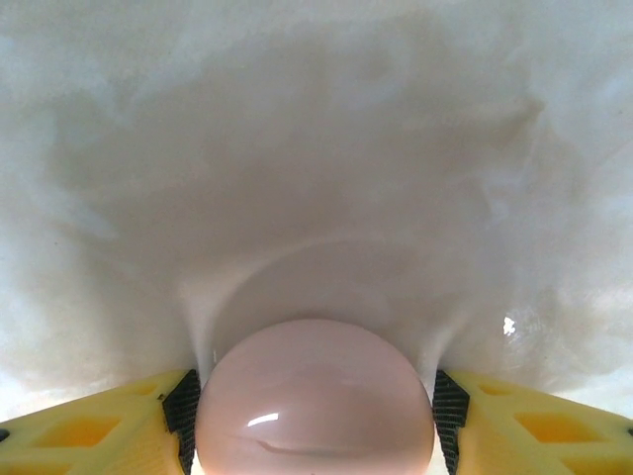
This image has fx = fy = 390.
Query: Is the round pale pink charging case at (315, 401) less than 100 mm from the camera?
Result: Yes.
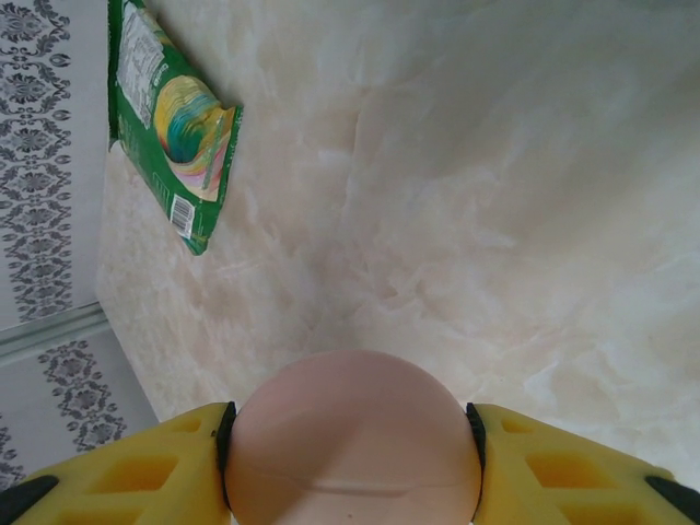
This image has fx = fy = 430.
Query: Is the point at (358, 389) less than 35 mm from the camera?
Result: No.
